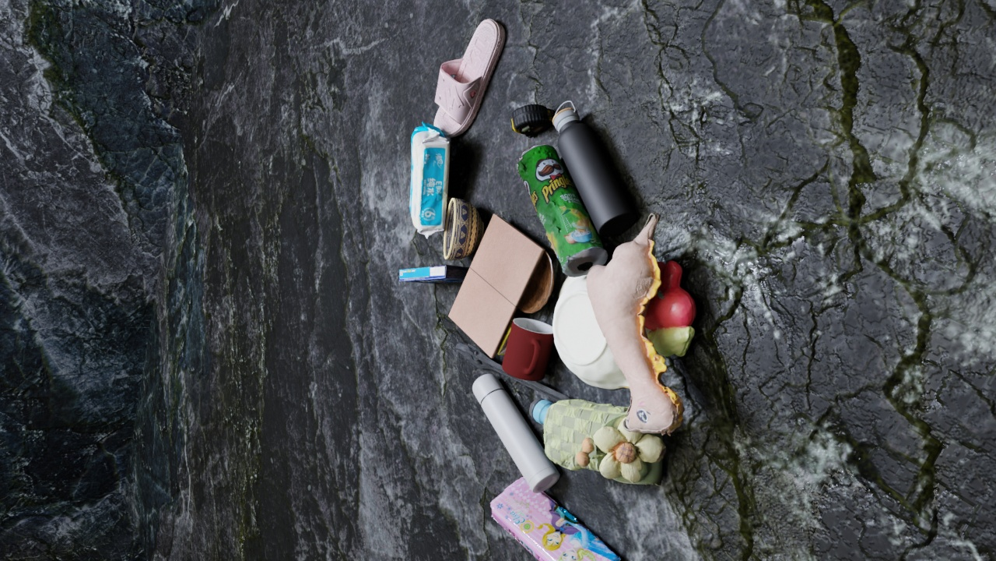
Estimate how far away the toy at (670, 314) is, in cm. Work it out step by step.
Opposite edges: (673, 260), (667, 357)
Real size across the view ≈ 13.3 cm
Size in the image = √((673 − 667)² + (357 − 260)²) = 97 px
Focal length ≈ 710 px
Distance = focal length × real size / size in the image = 710 × 13.3 / 97 = 97.4 cm
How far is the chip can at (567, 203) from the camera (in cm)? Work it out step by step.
Opposite edges: (527, 149), (586, 273)
Real size across the view ≈ 21.3 cm
Size in the image = √((586 − 527)² + (273 − 149)²) = 137 px
Distance = focal length × real size / size in the image = 710 × 21.3 / 137 = 110.4 cm
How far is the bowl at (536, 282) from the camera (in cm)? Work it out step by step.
Opposite edges: (549, 255), (522, 312)
Real size across the view ≈ 10.6 cm
Size in the image = √((549 − 522)² + (312 − 255)²) = 63 px
Distance = focal length × real size / size in the image = 710 × 10.6 / 63 = 119.5 cm
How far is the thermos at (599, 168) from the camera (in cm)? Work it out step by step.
Opposite edges: (561, 105), (622, 233)
Real size across the view ≈ 21.6 cm
Size in the image = √((622 − 561)² + (233 − 105)²) = 142 px
Distance = focal length × real size / size in the image = 710 × 21.6 / 142 = 108.0 cm
